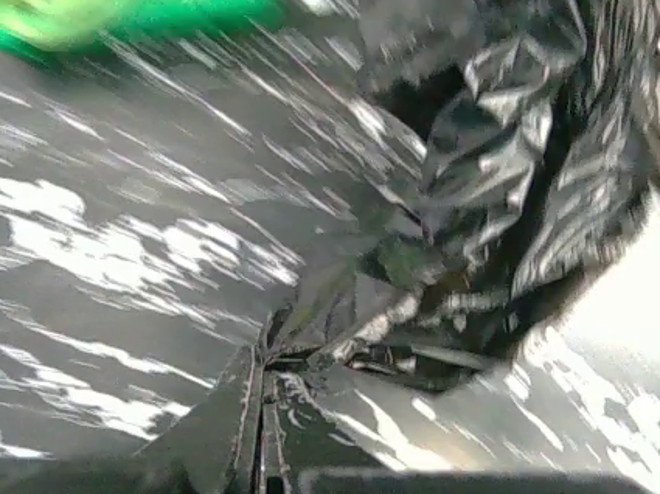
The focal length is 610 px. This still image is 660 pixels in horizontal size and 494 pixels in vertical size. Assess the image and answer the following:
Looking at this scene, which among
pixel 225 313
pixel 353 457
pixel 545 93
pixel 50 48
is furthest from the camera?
pixel 50 48

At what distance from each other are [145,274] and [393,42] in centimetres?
28.9

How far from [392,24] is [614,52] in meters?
0.06

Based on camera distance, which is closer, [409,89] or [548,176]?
[548,176]

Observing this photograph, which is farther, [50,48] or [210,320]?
[50,48]

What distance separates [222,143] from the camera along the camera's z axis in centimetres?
41.8

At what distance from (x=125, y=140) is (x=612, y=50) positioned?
353 millimetres

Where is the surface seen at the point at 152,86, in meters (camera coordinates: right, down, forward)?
(-0.127, -0.115, 0.429)

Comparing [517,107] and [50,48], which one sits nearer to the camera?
[517,107]

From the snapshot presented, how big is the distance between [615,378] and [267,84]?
286mm

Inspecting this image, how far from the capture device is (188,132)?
423mm

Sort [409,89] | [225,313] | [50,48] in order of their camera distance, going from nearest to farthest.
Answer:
[409,89]
[225,313]
[50,48]

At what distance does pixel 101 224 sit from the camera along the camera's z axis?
0.43 meters

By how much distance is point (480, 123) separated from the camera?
0.527 feet

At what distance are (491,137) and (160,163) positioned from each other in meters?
0.31

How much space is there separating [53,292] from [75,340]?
40 millimetres

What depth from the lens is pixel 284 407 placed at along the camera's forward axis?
0.338 feet

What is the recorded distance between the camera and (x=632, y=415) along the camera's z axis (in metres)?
0.37

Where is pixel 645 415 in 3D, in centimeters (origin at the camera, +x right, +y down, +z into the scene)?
(18.3, 9.9, 36.5)

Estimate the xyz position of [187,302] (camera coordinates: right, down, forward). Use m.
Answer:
(-0.100, 0.038, 0.415)

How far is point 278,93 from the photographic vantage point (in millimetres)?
414

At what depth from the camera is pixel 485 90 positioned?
159mm

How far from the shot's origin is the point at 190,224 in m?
0.42
